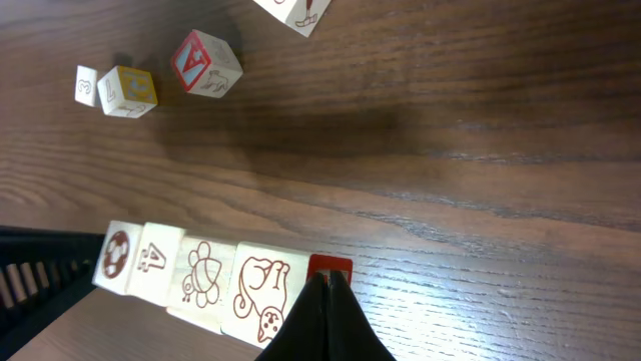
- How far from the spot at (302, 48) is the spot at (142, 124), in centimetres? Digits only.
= 17.0
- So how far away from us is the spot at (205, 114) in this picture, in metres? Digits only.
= 0.249
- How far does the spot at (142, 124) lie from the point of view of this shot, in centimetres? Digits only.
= 28.6
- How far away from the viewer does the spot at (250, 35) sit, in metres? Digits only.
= 0.223
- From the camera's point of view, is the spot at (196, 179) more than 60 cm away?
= No
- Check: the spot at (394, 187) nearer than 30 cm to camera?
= Yes
